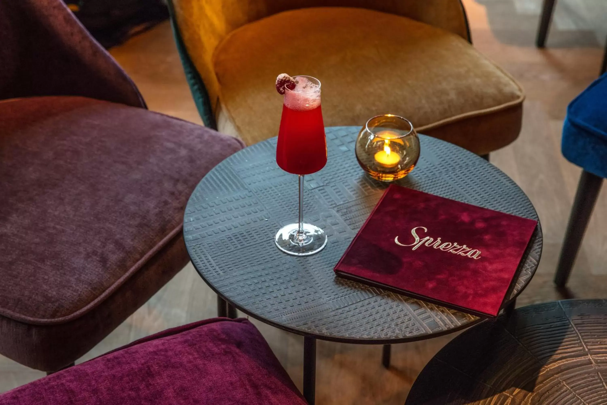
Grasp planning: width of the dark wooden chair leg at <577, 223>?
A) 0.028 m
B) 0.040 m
A
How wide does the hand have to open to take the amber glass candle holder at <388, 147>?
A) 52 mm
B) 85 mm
B
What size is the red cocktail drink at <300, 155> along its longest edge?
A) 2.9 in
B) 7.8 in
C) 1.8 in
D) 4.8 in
B
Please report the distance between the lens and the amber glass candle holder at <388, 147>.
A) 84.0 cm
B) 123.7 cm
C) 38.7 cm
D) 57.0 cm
B
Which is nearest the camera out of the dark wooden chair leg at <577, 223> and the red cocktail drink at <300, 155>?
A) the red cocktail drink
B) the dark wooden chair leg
A
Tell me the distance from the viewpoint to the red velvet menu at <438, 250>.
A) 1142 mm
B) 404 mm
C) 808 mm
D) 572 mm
A
